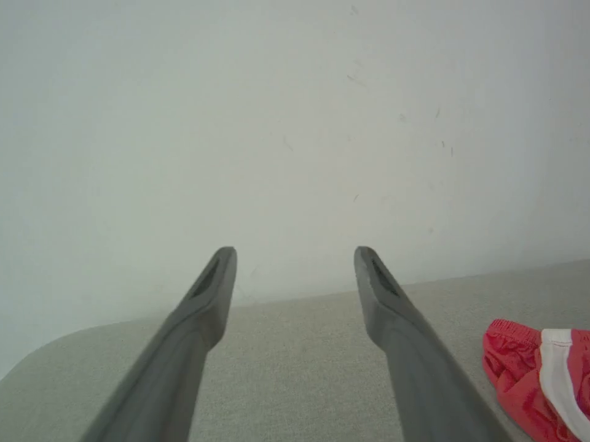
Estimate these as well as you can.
<question>Please tell me the depth of pixel (186, 226) as seen from the camera. Roughly is fine.</question>
<answer>~52 cm</answer>
<question>How far from the camera would you say pixel (259, 57) is? Roughly is fine.</question>
<answer>~43 cm</answer>
<question>Report the depth value at pixel (210, 380). Roughly is fine.</question>
<answer>~33 cm</answer>
<question>Which is the more faraway one, pixel (193, 196) or pixel (292, 24)?</question>
<answer>pixel (193, 196)</answer>
<question>Can you tell how far pixel (293, 55) is from the camera? Roughly is fine.</question>
<answer>~44 cm</answer>
<question>Estimate depth: pixel (188, 75). Roughly is fine.</question>
<answer>~43 cm</answer>
